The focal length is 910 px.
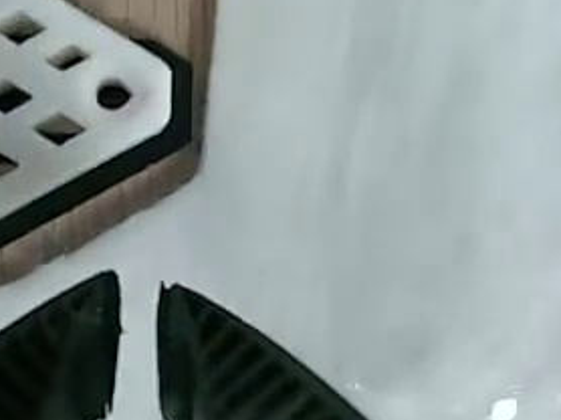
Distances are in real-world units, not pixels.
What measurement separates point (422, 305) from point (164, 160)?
2.00 inches

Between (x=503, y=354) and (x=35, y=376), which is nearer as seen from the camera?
(x=35, y=376)

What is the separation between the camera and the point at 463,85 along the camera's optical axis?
0.16m

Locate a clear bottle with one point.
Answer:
(424, 120)

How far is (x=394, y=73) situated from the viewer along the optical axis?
0.16 m

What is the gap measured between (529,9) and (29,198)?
9.2 centimetres

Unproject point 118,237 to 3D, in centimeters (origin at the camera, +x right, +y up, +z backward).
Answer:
(-2.7, -0.5, -15.0)

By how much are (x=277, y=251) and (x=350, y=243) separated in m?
0.01

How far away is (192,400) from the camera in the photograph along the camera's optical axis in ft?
0.39

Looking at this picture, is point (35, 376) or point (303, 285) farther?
point (303, 285)

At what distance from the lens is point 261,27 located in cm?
15.4

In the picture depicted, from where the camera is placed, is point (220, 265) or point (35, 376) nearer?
point (35, 376)

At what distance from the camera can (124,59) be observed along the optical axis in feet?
0.46

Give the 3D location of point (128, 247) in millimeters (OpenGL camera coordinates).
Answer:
(-26, -6, -151)

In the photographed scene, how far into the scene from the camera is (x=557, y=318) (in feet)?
0.54

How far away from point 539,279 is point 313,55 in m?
0.06

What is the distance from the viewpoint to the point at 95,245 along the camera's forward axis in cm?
15.0

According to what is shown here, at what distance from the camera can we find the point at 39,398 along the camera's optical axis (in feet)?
0.35
